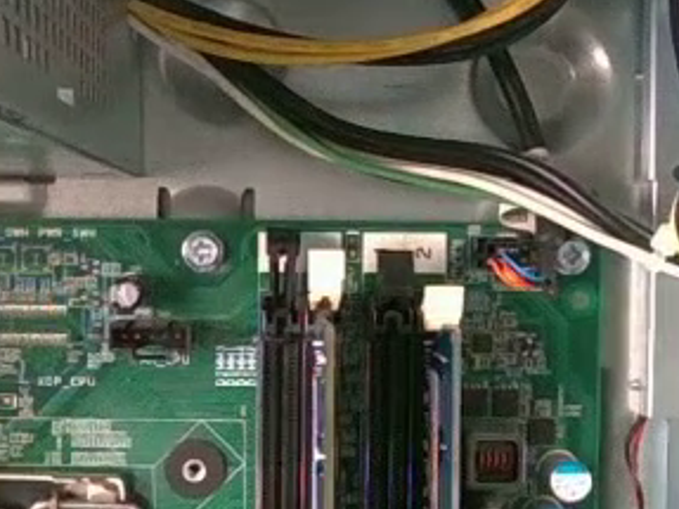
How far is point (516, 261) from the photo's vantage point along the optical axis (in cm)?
18.5

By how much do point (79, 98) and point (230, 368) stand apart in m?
0.071

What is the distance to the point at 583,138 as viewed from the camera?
198mm

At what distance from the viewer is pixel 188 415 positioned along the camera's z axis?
18.4 cm

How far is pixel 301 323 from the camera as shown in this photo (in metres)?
0.165

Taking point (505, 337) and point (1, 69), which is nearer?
point (1, 69)

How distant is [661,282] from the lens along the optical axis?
0.195 metres

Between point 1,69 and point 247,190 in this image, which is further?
point 247,190

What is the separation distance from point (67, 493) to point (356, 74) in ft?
0.333

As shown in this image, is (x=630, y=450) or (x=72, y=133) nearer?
(x=72, y=133)

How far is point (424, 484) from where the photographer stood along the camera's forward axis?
0.171 m

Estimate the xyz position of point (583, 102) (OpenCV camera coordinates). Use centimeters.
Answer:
(5.0, -3.1, 19.8)

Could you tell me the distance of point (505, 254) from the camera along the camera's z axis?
185 millimetres

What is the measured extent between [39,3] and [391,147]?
8.8 centimetres

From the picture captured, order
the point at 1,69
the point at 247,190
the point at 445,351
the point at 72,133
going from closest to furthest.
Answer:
the point at 1,69
the point at 72,133
the point at 445,351
the point at 247,190

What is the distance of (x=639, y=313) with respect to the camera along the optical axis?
198mm

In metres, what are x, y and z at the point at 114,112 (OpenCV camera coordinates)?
(-0.038, -0.024, 0.158)

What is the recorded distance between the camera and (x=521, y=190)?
0.182m

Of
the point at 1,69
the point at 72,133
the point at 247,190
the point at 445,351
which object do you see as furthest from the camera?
the point at 247,190

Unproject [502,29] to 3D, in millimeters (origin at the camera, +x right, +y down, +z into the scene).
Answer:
(26, -37, 156)

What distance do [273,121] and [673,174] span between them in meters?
0.082

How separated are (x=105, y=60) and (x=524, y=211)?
0.085 meters

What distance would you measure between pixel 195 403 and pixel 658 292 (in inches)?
3.79
